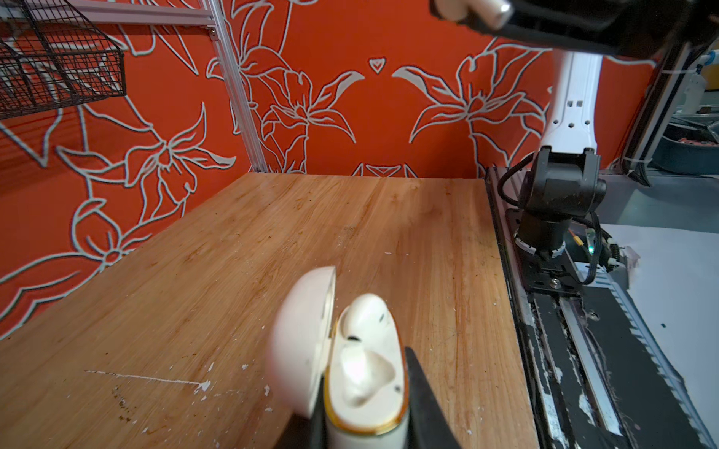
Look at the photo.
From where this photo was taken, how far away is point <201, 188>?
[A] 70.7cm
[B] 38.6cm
[A]
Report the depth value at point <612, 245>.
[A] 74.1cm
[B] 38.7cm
[B]
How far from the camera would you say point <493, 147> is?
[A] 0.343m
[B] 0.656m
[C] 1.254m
[B]
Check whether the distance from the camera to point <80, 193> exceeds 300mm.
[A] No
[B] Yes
[B]
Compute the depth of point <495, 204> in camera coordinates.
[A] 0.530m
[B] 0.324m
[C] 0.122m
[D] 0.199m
[A]
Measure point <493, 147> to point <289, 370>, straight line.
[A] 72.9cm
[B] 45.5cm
[A]
